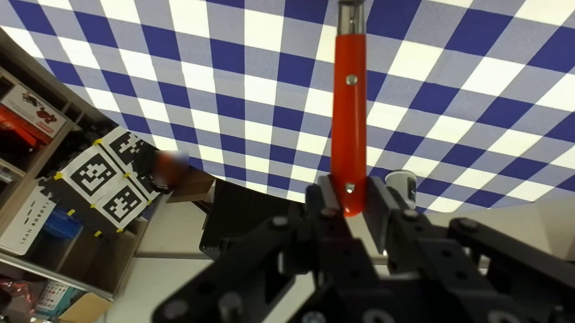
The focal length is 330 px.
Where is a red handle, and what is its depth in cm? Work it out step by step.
Pixel: (348, 122)
Edge pixels: (348, 34), (348, 216)
Span in pixels = 216 - 34 = 182 px
Actual span ≈ 8.7 cm
Distance from the camera = focal length * actual span / span in pixels = 330 * 8.7 / 182 = 15.8 cm
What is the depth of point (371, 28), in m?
0.325
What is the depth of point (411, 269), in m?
0.110
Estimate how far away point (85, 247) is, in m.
2.202
